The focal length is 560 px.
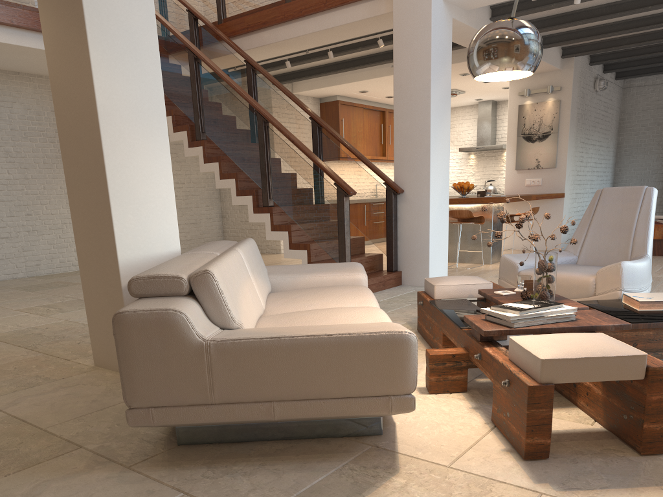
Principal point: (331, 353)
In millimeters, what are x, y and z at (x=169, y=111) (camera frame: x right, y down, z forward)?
(-1912, -2866, 6680)

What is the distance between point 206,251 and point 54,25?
1466 millimetres

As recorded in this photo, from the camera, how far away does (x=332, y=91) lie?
1012cm

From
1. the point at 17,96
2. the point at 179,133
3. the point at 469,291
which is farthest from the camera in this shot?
the point at 17,96

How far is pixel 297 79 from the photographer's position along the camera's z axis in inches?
372

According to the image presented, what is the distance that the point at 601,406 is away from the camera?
2.46 meters

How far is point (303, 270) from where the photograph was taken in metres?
4.08

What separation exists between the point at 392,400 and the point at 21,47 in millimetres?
7202

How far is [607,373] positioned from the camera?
2.10 meters

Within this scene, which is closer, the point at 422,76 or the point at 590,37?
the point at 422,76

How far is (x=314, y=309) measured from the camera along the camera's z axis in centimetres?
324

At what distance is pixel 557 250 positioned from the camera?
30.6 ft

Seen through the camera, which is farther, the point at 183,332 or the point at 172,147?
the point at 172,147

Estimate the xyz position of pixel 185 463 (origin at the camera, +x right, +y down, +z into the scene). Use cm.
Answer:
(-59, 44, 226)

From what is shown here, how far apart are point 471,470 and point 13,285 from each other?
7.51 metres

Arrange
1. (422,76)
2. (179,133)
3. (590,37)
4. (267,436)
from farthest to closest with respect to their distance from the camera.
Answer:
(590,37)
(179,133)
(422,76)
(267,436)

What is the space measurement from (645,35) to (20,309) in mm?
8825

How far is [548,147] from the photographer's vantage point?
903cm

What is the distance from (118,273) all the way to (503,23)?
234cm

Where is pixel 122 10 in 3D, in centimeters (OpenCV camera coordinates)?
(-113, -186, 305)

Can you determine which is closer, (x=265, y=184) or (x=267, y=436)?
(x=267, y=436)

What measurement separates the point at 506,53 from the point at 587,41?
7375 millimetres

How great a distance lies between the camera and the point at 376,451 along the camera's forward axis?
2308mm
